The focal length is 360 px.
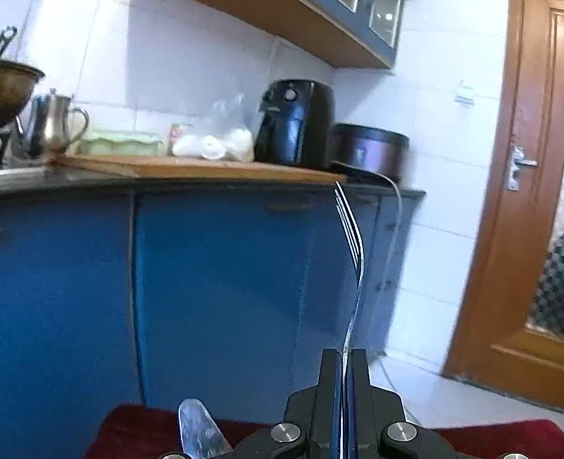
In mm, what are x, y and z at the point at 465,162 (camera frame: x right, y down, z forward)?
(737, -291, 1339)

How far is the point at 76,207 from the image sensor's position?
0.42m

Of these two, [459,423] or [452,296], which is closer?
[459,423]

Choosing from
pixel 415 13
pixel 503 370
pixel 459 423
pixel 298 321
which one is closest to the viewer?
pixel 298 321

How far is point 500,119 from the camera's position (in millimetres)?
1228

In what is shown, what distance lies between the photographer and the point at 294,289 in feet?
2.87

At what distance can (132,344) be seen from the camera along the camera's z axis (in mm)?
528

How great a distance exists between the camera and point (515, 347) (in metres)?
1.24

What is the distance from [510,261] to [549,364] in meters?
0.48

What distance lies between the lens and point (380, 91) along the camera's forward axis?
154.4 centimetres

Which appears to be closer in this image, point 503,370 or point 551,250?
point 551,250

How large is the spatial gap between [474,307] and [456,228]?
1.127 feet

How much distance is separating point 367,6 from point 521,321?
1408 mm

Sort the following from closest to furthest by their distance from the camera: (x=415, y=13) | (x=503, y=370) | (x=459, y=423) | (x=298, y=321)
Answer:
1. (x=298, y=321)
2. (x=459, y=423)
3. (x=503, y=370)
4. (x=415, y=13)

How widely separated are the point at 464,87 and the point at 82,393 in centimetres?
160.1

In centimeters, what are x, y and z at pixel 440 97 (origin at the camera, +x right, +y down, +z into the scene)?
(64.8, -58.1, 137.8)

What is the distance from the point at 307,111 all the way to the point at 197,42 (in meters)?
0.44

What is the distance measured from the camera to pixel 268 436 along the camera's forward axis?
76 mm

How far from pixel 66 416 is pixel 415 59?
169.9 cm

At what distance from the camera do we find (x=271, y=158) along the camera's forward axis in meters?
1.08

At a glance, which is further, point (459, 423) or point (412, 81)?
point (412, 81)

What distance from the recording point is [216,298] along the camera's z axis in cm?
66.8

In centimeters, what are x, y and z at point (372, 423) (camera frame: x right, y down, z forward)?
(2.0, 4.6, 7.6)
